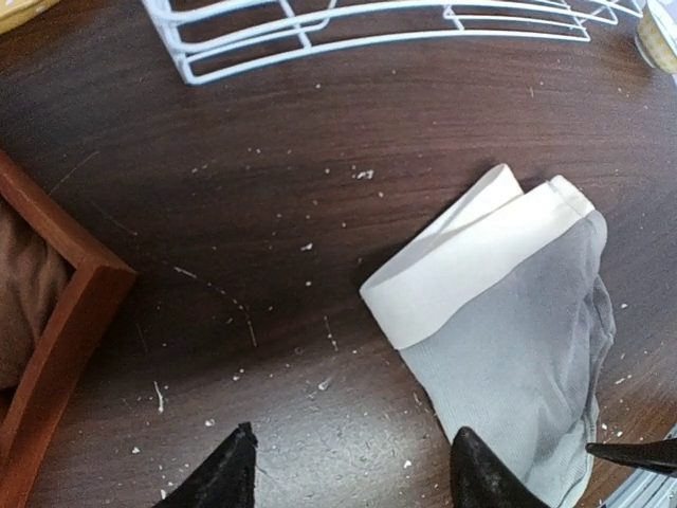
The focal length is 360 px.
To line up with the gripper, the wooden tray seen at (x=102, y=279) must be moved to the right in this image.
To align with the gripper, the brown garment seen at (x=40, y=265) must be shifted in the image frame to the right.
